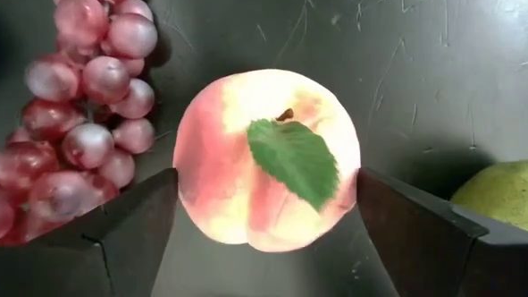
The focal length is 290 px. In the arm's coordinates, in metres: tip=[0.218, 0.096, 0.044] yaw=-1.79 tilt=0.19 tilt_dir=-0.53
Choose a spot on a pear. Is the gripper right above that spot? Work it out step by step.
Pear: at (496, 193)
Where the gripper would land: (273, 184)
Offset right in the image ≈ 0.117 m
Offset up in the image ≈ -0.016 m
Image right, in the arm's axes = (cos(yaw), sin(yaw)) = (cos(-1.79), sin(-1.79)) = (-0.217, -0.976)
Image up, in the arm's axes = (-sin(yaw), cos(yaw)) = (0.976, -0.217)
Move = offset right × image right + offset up × image up = 0.117 × (-0.217, -0.976) + (-0.016) × (0.976, -0.217) = (-0.041, -0.111) m
Goal = tip + move = (0.218, 0.096) + (-0.041, -0.111) = (0.177, -0.015) m
Length of the move = √((-0.041)² + (-0.111)²) = 0.118 m
Lined up (within 0.02 m)? 0.118 ≥ 0.02, so no
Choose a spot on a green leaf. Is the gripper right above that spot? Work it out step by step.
Green leaf: at (292, 154)
Where the gripper would land: (273, 184)
Offset right in the image ≈ -0.001 m
Offset up in the image ≈ 0.020 m
Image right, in the arm's axes = (cos(yaw), sin(yaw)) = (cos(-1.79), sin(-1.79)) = (-0.217, -0.976)
Image up, in the arm's axes = (-sin(yaw), cos(yaw)) = (0.976, -0.217)
Move = offset right × image right + offset up × image up = -0.001 × (-0.217, -0.976) + 0.020 × (0.976, -0.217) = (0.020, -0.003) m
Goal = tip + move = (0.218, 0.096) + (0.020, -0.003) = (0.238, 0.093) m
Length of the move = √(0.020² + (-0.003)²) = 0.02022 m
Lined up (within 0.02 m)? 0.02022 ≥ 0.02, so no
